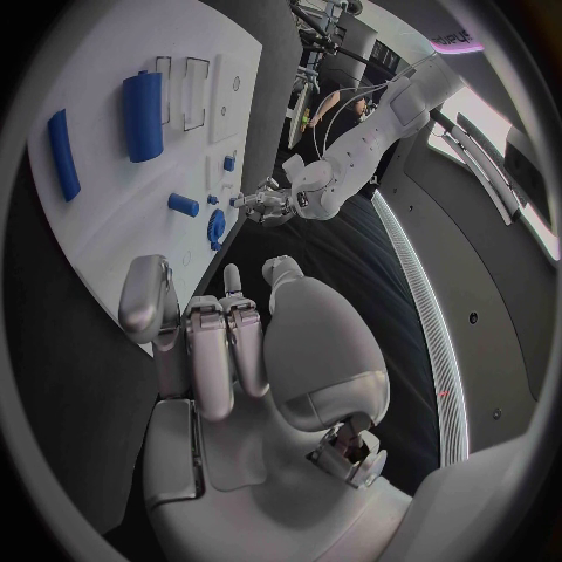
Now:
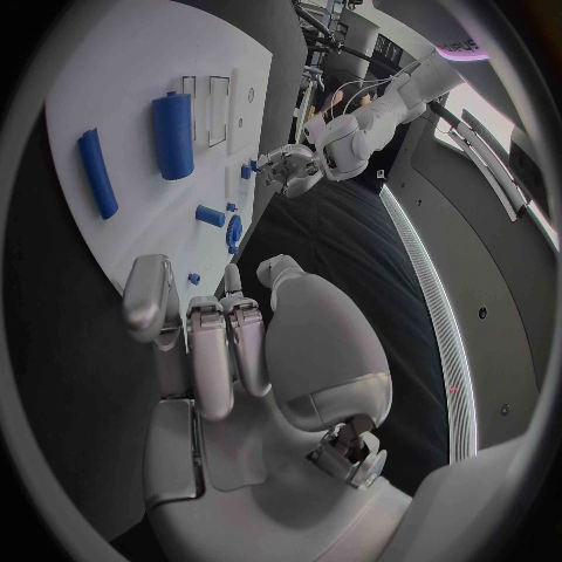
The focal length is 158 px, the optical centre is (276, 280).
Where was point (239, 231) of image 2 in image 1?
[222, 226]
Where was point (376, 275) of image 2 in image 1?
[366, 279]
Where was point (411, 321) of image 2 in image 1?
[401, 325]
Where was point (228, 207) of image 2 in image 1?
[210, 200]
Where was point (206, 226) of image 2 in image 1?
[180, 216]
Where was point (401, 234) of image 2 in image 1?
[392, 239]
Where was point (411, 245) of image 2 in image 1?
[402, 250]
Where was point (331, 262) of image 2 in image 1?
[321, 264]
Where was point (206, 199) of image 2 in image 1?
[181, 188]
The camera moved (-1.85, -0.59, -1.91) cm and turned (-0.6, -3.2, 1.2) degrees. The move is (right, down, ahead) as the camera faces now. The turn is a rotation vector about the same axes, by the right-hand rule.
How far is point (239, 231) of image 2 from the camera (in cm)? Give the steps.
Same point in image 1: (222, 226)
Lens distortion: too large to triangulate
Depth ≈ 36.0 cm
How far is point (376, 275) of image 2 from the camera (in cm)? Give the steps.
Same point in image 1: (366, 279)
Lens distortion: too large to triangulate
Depth ≈ 118.7 cm
